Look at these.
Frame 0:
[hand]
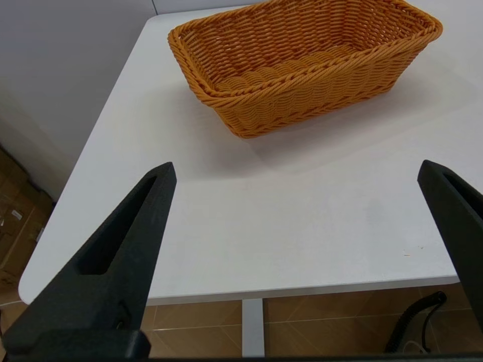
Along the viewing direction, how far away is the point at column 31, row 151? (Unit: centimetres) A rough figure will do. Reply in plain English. Roughly 109 centimeters.
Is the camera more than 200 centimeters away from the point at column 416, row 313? no
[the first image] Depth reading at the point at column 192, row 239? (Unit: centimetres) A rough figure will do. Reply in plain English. Its depth is about 32 centimeters.
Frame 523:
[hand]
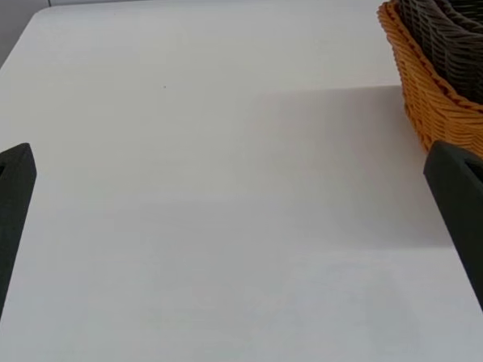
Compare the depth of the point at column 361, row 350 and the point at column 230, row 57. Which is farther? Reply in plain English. That's the point at column 230, row 57.
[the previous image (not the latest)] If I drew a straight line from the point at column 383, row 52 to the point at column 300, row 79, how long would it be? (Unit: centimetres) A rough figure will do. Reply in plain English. Somewhere around 10 centimeters.
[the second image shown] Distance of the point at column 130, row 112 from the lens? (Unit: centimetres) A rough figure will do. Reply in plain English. Looks like 50 centimeters.
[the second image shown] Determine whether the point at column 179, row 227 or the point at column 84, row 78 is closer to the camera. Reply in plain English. The point at column 179, row 227.
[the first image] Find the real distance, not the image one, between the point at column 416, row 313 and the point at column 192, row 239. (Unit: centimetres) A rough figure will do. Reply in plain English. Around 65 centimeters, point to point.
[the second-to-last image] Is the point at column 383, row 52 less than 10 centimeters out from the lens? no
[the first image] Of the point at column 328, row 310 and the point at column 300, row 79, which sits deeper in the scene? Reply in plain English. The point at column 328, row 310, by depth.
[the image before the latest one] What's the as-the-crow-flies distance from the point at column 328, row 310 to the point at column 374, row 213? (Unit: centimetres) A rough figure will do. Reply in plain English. I get 63 centimeters.
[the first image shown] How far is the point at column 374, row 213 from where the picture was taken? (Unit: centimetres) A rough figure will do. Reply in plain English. Around 30 centimeters.
